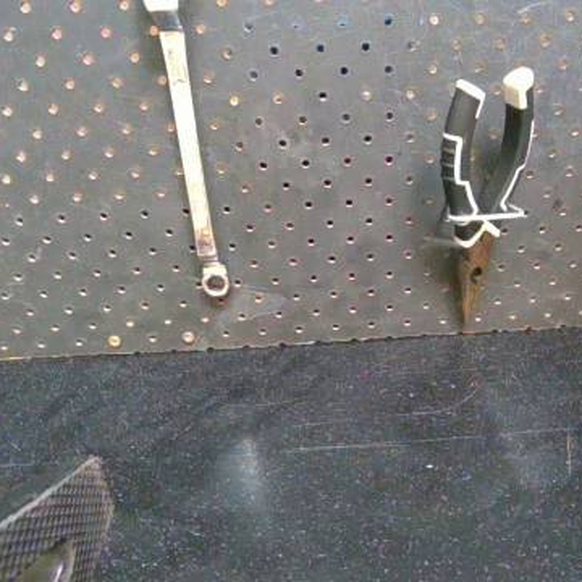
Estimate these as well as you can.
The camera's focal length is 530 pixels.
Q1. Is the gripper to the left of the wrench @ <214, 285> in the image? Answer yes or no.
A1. no

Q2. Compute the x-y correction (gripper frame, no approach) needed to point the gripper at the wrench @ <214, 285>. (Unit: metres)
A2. left 0.107 and down 0.081

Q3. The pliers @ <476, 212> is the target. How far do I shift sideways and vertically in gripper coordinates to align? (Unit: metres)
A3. right 0.060 and down 0.021

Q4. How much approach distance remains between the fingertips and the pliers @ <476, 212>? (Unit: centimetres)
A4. 22.9

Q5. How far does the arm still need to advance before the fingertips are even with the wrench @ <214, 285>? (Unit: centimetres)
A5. 24.5

